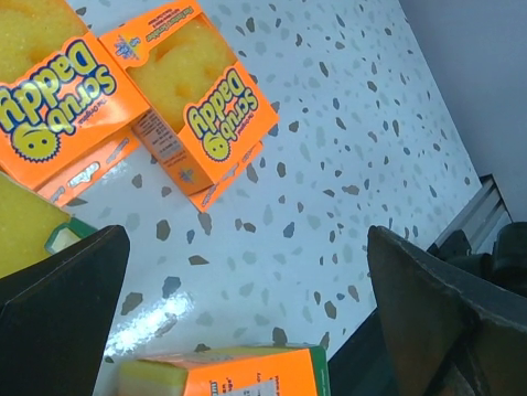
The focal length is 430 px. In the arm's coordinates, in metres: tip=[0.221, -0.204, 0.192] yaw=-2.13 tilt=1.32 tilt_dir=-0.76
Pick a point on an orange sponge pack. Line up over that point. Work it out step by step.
Orange sponge pack: at (210, 117)
Where the gripper would land: (80, 285)
Error right in the picture ≈ 0.066 m
Error up in the picture ≈ 0.129 m
Picture right, in the arm's axes = (cos(yaw), sin(yaw)) = (cos(-2.13), sin(-2.13)) = (-0.531, -0.848)
Picture up, in the arm's axes = (-sin(yaw), cos(yaw)) = (0.848, -0.531)
Move = error right · picture right + error up · picture up = 0.066 · (-0.531, -0.848) + 0.129 · (0.848, -0.531) = (0.074, -0.124) m
New position = tip + move = (0.221, -0.204) + (0.074, -0.124) = (0.295, -0.328) m
Length of the move = √(0.074² + (-0.124)²) = 0.144 m
Lined up before moving (within 0.02 m)? 0.144 ≥ 0.02, so no
